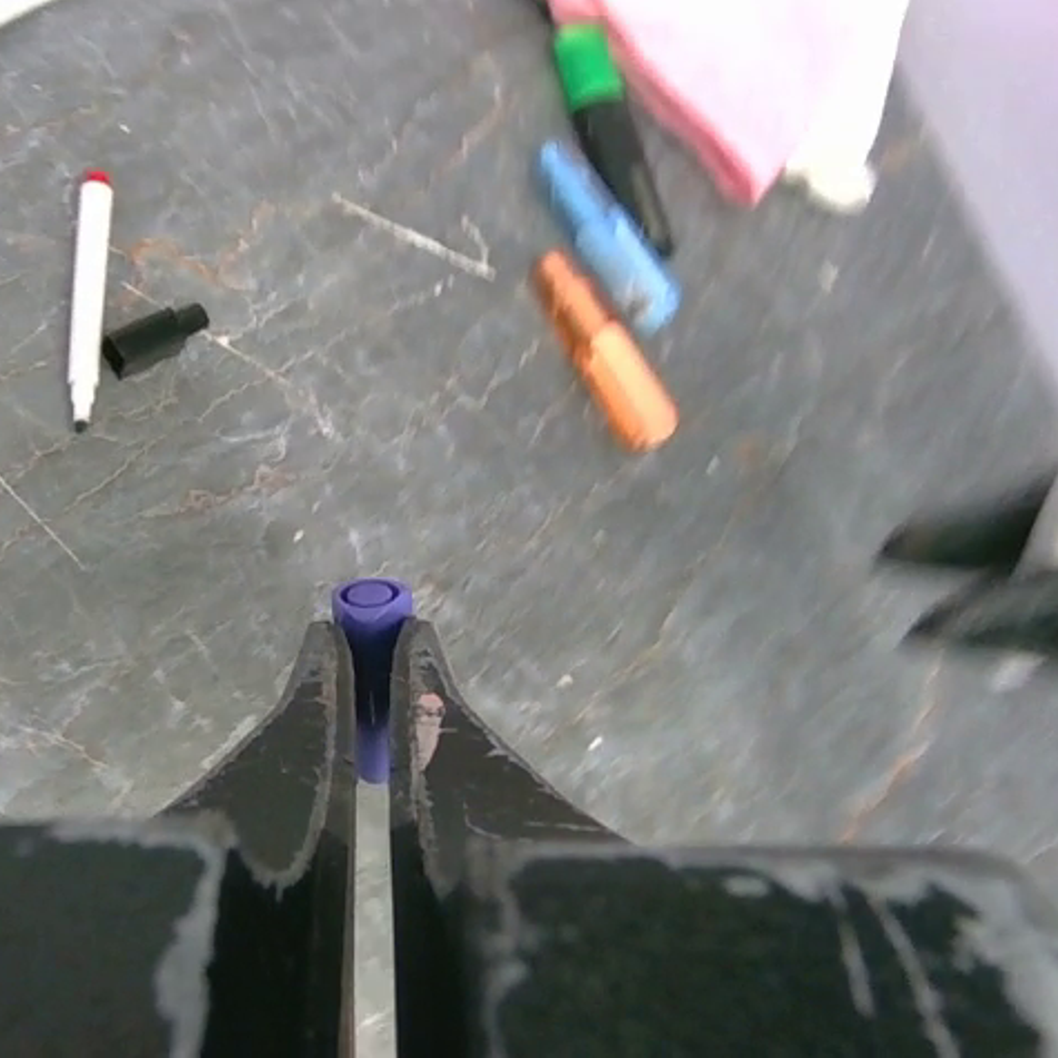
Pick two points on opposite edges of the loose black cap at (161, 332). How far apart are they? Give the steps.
Actual size ≈ 3.5 cm
Edge pixels: (105, 361), (203, 312)
Apparent size = √((203 − 105)² + (361 − 312)²) = 110 px
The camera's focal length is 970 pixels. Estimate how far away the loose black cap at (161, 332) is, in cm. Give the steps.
Distance = focal length × actual size ÷ apparent size = 970 × 3.5 ÷ 110 = 30.9 cm
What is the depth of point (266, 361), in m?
0.32
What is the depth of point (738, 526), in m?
0.40
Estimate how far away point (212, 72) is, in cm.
34.0
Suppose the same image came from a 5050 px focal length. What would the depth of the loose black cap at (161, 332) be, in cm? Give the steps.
Distance = focal length × actual size ÷ apparent size = 5050 × 3.5 ÷ 110 = 160.7 cm
